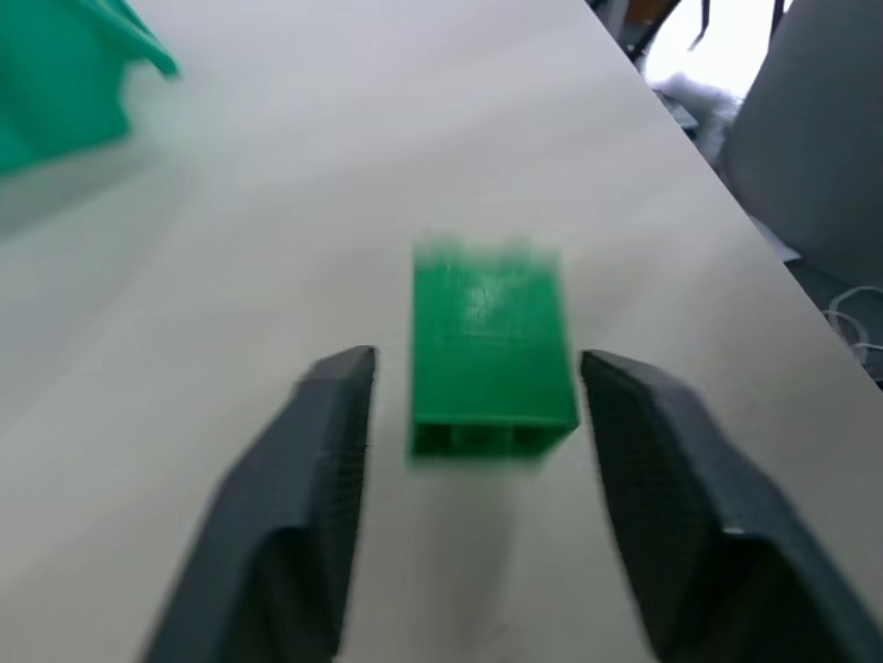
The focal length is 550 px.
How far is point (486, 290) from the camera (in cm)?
10.9
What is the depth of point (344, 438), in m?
0.073
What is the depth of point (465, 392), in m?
0.099
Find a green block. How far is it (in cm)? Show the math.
Position in the image: (491, 383)
Edge pixels: (413, 350), (567, 350)
Size in pixels = 567 - 413 = 154 px
Real size ≈ 2.9 cm
Depth = focal length × real size / size in pixels = 550 × 2.9 / 154 = 10.4 cm
